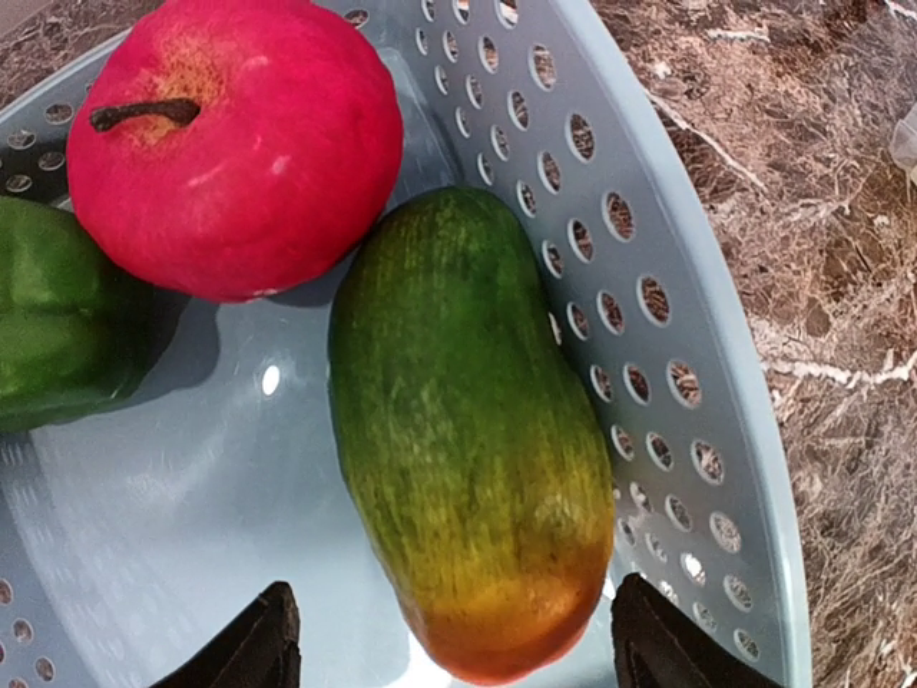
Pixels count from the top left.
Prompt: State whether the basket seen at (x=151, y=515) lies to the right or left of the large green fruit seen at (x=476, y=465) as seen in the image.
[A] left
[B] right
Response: A

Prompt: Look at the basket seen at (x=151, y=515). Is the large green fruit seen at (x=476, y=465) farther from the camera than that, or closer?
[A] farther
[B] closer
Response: B

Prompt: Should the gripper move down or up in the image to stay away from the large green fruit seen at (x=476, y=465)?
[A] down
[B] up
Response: A

